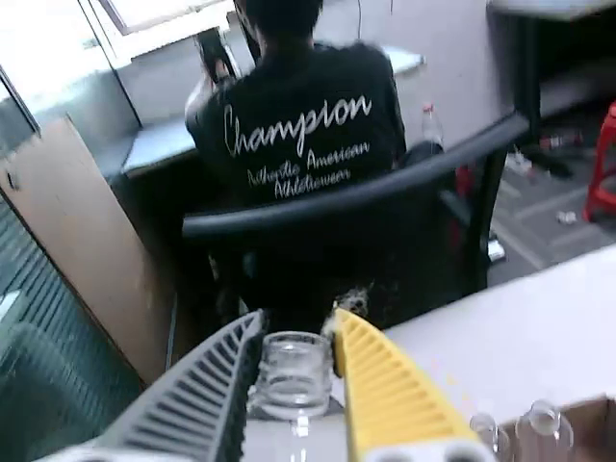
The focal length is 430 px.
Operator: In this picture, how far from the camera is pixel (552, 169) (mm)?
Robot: 1989 mm
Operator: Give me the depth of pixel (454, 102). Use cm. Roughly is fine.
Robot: 214 cm
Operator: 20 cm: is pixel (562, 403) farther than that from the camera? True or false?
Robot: true
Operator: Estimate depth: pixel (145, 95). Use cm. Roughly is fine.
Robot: 192 cm
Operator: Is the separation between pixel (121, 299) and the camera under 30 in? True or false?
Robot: false
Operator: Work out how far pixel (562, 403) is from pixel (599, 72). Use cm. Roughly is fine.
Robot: 233 cm
